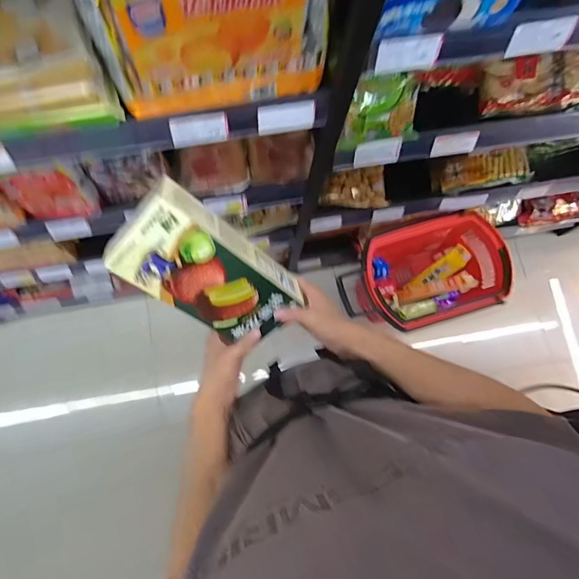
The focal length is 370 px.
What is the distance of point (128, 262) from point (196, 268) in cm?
7.8

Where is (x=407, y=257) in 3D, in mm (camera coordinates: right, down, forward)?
(445, -115, 1469)

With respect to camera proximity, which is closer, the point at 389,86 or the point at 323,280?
the point at 389,86

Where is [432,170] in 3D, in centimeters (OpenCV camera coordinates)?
(40.4, -33.7, 113.0)

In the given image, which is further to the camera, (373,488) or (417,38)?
(417,38)

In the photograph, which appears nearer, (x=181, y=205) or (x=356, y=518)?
(x=356, y=518)

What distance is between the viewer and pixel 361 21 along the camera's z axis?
1.656 ft

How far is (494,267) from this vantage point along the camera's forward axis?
51.36 inches

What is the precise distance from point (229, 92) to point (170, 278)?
35.3 centimetres

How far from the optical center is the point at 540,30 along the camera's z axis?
60.1 cm

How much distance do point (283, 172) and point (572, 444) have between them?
73.8 cm

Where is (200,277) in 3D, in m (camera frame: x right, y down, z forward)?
(-0.109, -0.013, 0.436)

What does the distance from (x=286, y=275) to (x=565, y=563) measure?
396mm

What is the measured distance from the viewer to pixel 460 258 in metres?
1.34

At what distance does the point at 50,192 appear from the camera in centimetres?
75.5

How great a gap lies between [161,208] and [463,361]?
1495 millimetres

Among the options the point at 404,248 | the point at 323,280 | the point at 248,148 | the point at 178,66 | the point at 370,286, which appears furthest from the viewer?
the point at 323,280

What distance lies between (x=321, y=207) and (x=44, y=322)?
1157 millimetres

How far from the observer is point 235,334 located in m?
0.51

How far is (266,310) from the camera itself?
49.3cm

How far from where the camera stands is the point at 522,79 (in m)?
0.83

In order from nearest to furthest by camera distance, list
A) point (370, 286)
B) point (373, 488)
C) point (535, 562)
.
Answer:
point (535, 562) < point (373, 488) < point (370, 286)

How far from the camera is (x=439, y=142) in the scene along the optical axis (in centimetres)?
84.4
